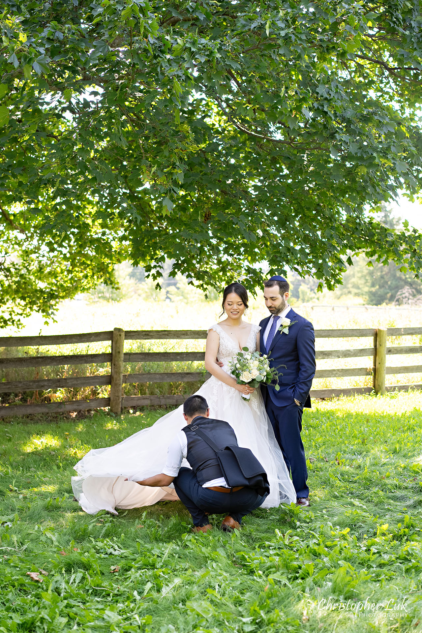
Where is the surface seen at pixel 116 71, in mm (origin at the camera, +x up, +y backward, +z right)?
(2518, -5156, -970)

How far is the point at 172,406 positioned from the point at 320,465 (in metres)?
4.10

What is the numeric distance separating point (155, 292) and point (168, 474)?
50.2m

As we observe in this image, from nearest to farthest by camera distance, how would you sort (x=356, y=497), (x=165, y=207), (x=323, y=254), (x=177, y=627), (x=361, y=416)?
1. (x=177, y=627)
2. (x=356, y=497)
3. (x=165, y=207)
4. (x=323, y=254)
5. (x=361, y=416)

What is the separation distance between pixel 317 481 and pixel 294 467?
31.9 inches

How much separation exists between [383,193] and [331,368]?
7017 millimetres

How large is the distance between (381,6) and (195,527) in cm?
717

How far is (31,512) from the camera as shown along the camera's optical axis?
4613 mm

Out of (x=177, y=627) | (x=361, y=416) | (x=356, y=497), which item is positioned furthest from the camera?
(x=361, y=416)

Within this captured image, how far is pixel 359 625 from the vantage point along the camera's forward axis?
8.73ft

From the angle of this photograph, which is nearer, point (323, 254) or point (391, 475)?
point (391, 475)

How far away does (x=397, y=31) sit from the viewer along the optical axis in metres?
6.86

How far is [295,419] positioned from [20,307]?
719cm

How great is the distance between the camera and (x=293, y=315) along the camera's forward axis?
4.95 meters

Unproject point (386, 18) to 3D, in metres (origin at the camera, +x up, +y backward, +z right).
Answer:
(4.02, -6.78, 2.37)

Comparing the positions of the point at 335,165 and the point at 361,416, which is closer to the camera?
the point at 335,165

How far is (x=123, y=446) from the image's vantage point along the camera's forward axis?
5055 millimetres

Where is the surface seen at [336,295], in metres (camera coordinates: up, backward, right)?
(2.85, -67.19, 16.79)

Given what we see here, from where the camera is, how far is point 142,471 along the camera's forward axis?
14.8 ft

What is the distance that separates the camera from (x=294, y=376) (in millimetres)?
4906

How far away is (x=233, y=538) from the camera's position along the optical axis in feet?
12.7

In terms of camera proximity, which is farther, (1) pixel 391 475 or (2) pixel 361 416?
(2) pixel 361 416

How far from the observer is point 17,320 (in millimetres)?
10180
